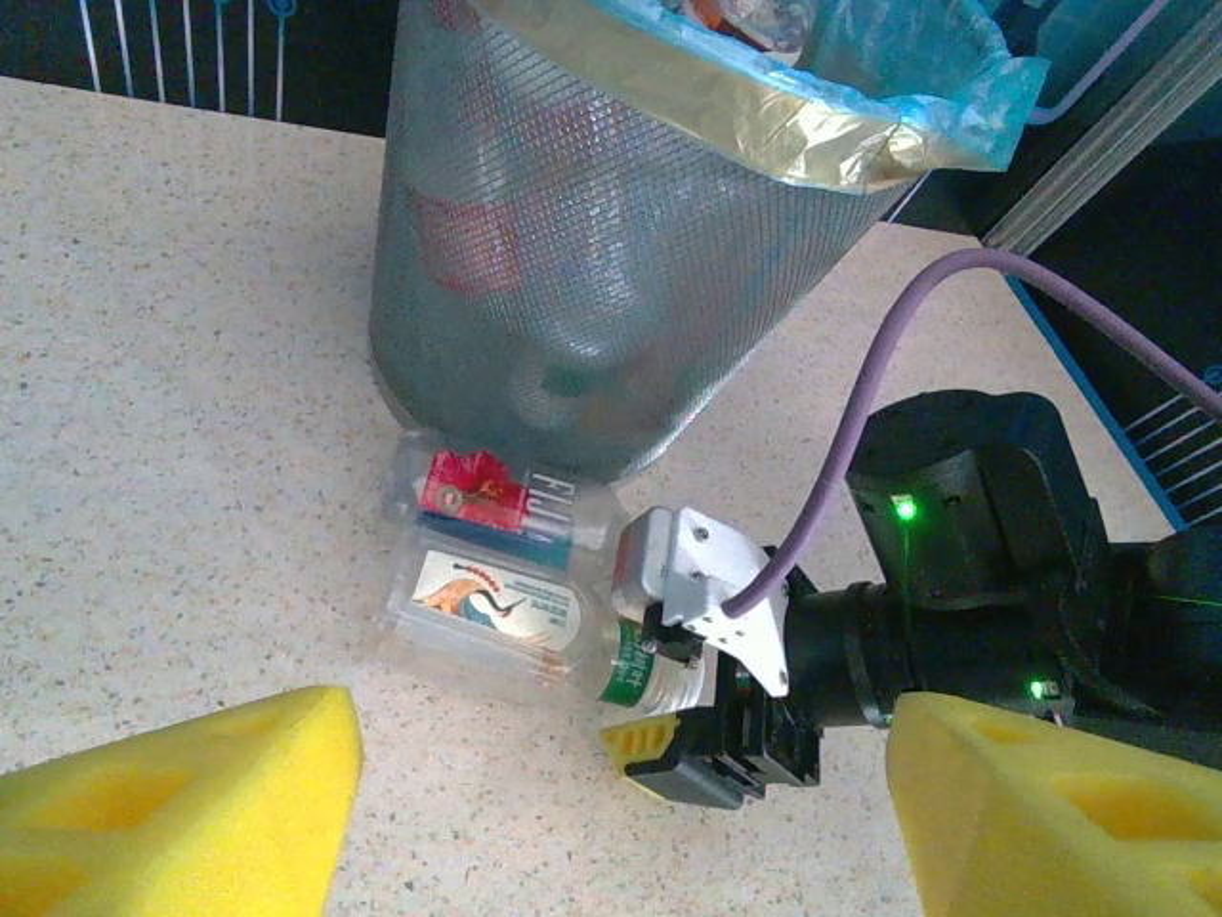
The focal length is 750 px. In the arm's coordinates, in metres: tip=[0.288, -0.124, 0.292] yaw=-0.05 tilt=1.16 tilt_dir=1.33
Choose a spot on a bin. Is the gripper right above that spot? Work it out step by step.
Bin: pixel (573, 249)
Where the gripper would land: below the image
Gap right in the image ≈ 0.015 m
Gap up in the image ≈ 0.206 m
Image right, in the arm's axes = (cos(yaw), sin(yaw)) = (cos(-0.05), sin(-0.05)) = (0.999, -0.050)
Image up, in the arm's axes = (-sin(yaw), cos(yaw)) = (0.050, 0.999)
Move = gap right × image right + gap up × image up = 0.015 × (0.999, -0.050) + 0.206 × (0.050, 0.999) = (0.025, 0.205) m
Target = tip + move = (0.288, -0.124) + (0.025, 0.205) = (0.313, 0.081) m
Distance to move = √(0.025² + 0.205²) = 0.207 m
Lined up (within 0.02 m)? 0.207 ≥ 0.02, so no
